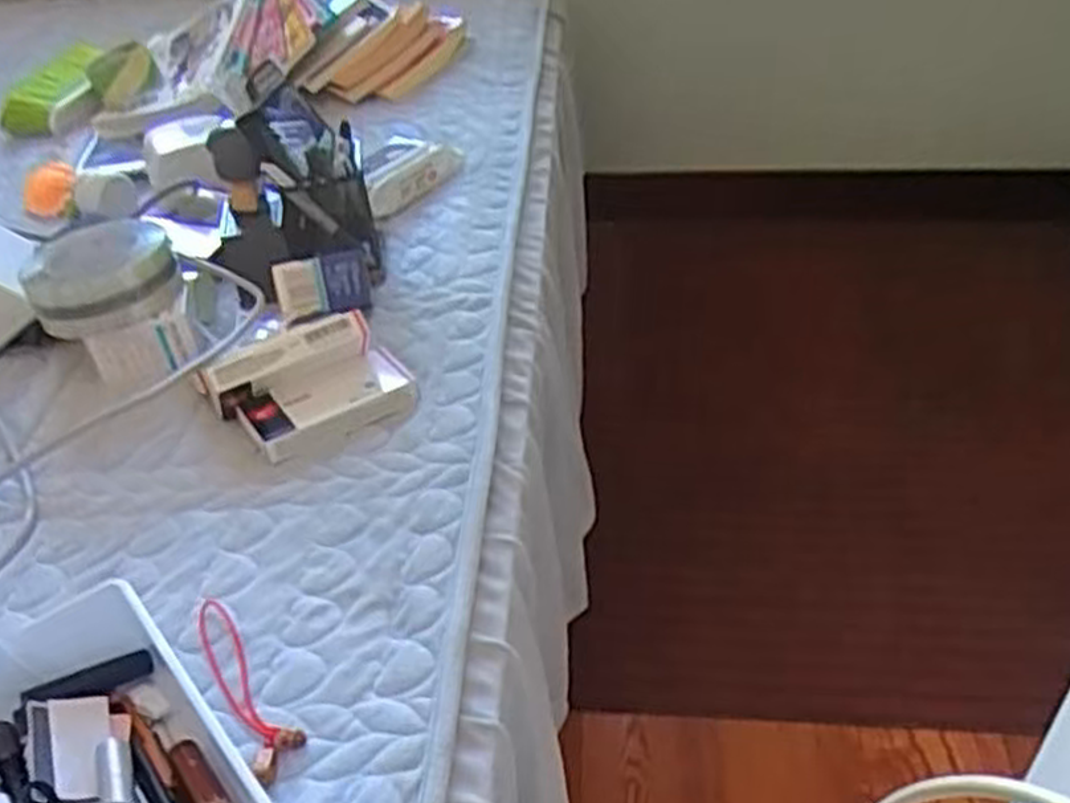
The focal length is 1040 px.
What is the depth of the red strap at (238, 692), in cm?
59.7
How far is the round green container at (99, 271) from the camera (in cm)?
86.5
